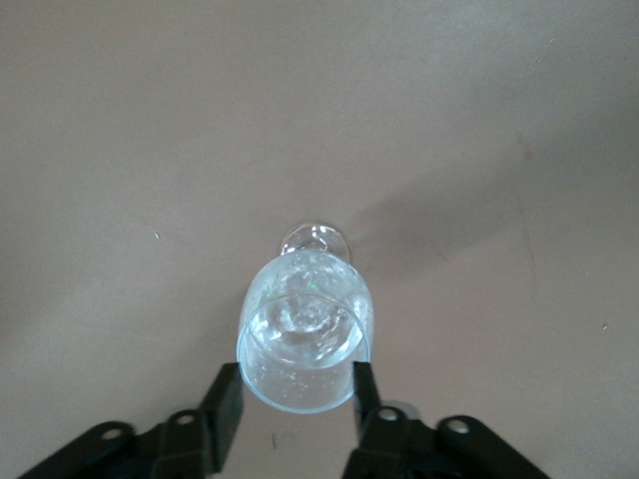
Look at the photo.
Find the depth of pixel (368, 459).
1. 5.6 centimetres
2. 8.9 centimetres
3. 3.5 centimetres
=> 2. 8.9 centimetres
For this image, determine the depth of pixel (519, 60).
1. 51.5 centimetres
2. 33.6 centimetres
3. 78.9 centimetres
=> 2. 33.6 centimetres
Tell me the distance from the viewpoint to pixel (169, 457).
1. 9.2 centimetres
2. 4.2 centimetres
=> 1. 9.2 centimetres
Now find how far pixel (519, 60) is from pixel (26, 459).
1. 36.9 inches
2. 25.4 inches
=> 2. 25.4 inches
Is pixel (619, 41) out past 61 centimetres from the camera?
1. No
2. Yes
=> 1. No
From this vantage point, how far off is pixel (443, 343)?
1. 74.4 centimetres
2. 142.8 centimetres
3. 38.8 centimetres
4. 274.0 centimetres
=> 3. 38.8 centimetres
